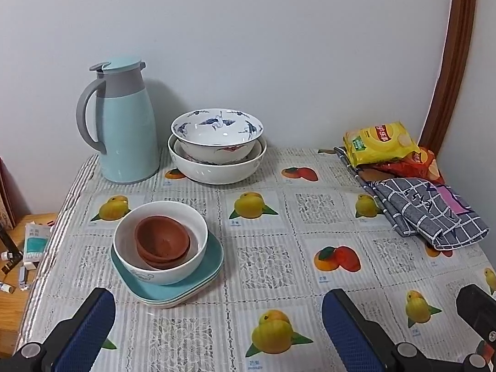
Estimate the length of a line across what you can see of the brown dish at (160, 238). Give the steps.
True size ≈ 7.1 cm
Edges: (135, 242), (190, 242)
Apparent size = 190 - 135 = 55 px
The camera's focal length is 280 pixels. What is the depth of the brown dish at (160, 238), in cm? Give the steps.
Distance = focal length × true size / apparent size = 280 × 7.1 / 55 = 36.1 cm
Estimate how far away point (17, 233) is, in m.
0.662
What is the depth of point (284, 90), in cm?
60.4
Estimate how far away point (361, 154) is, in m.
0.579
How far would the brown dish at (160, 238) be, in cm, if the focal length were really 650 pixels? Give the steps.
Distance = focal length × true size / apparent size = 650 × 7.1 / 55 = 83.9 cm
